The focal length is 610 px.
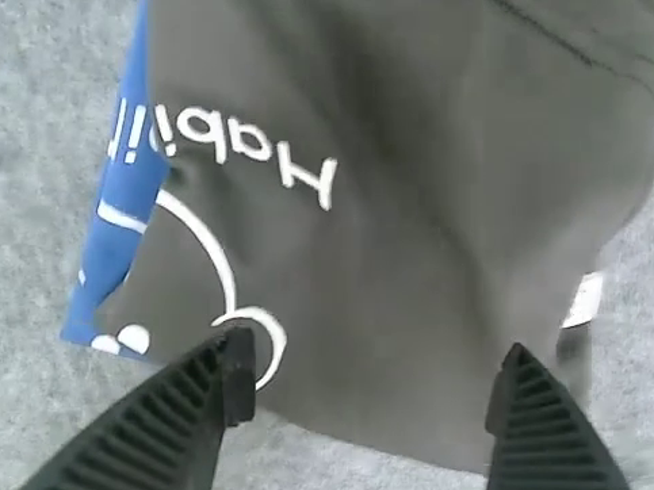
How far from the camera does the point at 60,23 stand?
0.190m

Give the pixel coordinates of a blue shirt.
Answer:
(119, 236)

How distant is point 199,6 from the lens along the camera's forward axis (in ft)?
0.548

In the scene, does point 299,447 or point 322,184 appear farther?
point 299,447

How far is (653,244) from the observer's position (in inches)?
9.09

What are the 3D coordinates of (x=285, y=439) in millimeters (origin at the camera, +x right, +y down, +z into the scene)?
(-17, 77, 242)

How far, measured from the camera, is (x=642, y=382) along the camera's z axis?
248mm

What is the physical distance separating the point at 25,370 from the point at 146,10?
0.458ft

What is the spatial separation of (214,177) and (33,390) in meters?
0.117

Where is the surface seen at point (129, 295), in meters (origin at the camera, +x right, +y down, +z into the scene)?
(-0.064, 0.016, 0.194)

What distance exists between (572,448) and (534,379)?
0.065ft

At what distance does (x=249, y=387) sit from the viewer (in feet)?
0.411

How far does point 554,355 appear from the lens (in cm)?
23.3

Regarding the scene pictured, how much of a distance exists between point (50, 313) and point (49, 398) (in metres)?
0.035

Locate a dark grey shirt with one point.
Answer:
(425, 127)

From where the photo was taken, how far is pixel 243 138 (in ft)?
0.583

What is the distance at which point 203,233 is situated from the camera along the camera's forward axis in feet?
0.599

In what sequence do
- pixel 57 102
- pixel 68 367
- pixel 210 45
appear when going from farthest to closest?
pixel 68 367, pixel 57 102, pixel 210 45

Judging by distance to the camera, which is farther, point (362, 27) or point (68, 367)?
point (68, 367)
